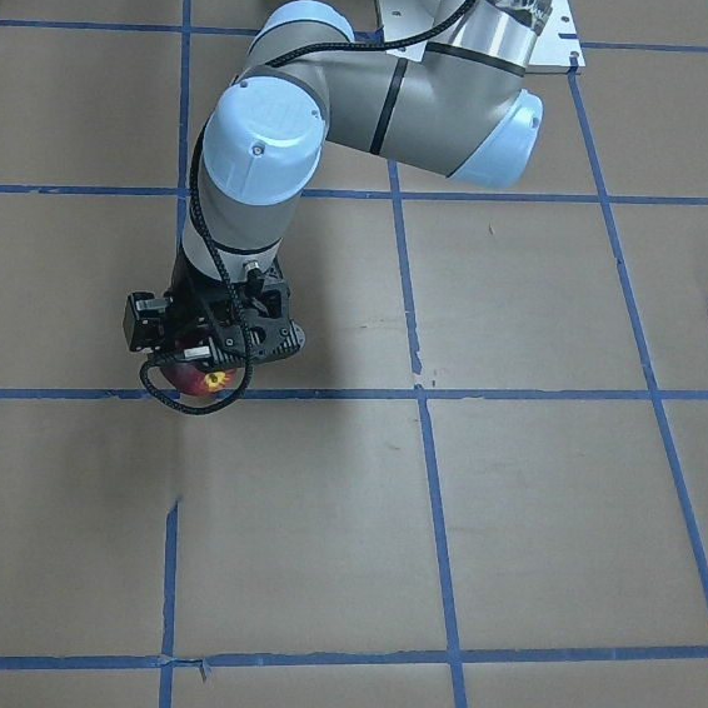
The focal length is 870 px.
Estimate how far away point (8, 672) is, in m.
0.72
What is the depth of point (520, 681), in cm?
73.9
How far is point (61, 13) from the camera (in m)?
1.10
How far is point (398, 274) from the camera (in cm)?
93.6
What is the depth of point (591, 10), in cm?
114.5
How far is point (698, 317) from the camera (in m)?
0.92
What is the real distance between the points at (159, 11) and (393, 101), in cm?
56.0
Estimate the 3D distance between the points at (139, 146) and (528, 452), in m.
0.53
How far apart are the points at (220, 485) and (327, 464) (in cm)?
10.3
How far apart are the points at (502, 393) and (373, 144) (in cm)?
34.9
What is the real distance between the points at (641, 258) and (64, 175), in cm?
64.2
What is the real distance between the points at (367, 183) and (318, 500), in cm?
36.7
